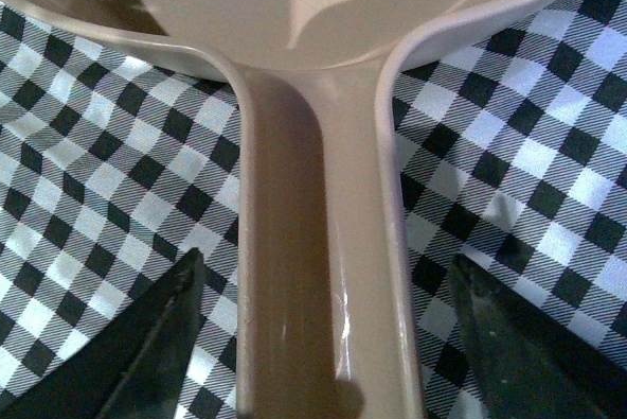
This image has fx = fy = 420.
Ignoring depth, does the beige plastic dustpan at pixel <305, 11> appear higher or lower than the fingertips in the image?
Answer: higher
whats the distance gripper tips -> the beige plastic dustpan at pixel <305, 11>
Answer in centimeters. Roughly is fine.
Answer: approximately 10cm
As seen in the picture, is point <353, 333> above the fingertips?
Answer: no
